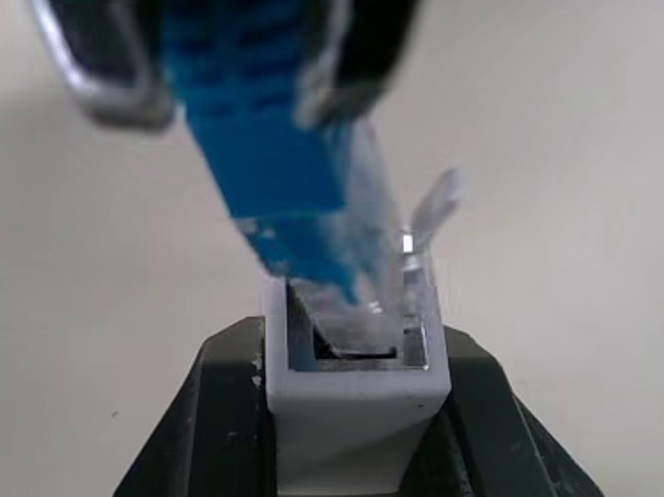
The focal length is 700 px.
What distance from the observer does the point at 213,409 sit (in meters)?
0.067

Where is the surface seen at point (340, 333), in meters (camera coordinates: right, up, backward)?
(0.001, -0.008, -0.067)

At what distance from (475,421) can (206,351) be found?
2.9 centimetres

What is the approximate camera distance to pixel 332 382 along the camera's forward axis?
6.8cm

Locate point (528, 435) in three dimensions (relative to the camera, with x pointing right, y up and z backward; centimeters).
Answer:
(1.9, -1.8, -6.8)

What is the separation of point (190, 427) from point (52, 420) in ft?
0.118

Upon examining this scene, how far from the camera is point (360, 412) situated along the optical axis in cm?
7.1

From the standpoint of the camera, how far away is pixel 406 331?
7.2 cm

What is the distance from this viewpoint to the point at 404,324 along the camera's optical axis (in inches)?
2.85

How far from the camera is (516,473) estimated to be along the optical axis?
0.064 m

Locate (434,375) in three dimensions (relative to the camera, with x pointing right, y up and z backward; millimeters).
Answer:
(10, -13, -70)

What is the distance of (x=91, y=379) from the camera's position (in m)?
0.093

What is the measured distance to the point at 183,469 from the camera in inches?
2.46

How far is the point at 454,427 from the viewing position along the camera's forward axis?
69 mm
